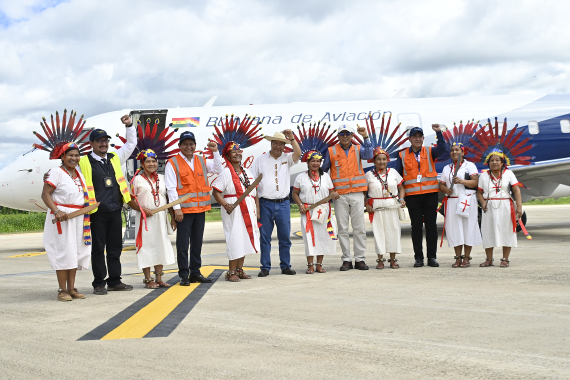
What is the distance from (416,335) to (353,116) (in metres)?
9.04

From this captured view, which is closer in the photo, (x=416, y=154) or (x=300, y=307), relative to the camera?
(x=300, y=307)

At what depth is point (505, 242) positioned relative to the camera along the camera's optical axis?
22.8 ft

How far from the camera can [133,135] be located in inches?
243

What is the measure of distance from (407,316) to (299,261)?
4398 millimetres

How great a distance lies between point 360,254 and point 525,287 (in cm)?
237

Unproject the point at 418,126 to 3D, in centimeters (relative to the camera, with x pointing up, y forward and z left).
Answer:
(152, 1229, -321)

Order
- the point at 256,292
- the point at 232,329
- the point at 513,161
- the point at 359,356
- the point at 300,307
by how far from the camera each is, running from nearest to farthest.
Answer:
1. the point at 359,356
2. the point at 232,329
3. the point at 300,307
4. the point at 256,292
5. the point at 513,161

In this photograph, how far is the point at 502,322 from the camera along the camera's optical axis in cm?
386

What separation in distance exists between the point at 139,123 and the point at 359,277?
7825 mm

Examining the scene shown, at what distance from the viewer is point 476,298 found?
4.83 m

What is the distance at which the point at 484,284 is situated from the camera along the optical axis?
5652 millimetres

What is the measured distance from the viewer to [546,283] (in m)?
5.55

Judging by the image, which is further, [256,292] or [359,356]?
[256,292]

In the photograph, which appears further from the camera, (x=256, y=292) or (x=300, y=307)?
(x=256, y=292)

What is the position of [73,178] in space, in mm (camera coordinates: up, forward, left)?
(128, 5570, 2298)

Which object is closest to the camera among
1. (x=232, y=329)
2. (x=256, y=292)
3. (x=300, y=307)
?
(x=232, y=329)

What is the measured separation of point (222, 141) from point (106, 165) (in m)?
6.19

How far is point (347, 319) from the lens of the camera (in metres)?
4.15

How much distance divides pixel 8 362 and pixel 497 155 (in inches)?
245

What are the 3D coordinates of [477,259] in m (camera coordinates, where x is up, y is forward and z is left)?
(-1.08, 7.96, -2.99)

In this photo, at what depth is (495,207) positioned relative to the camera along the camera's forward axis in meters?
7.05

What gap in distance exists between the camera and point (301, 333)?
373cm
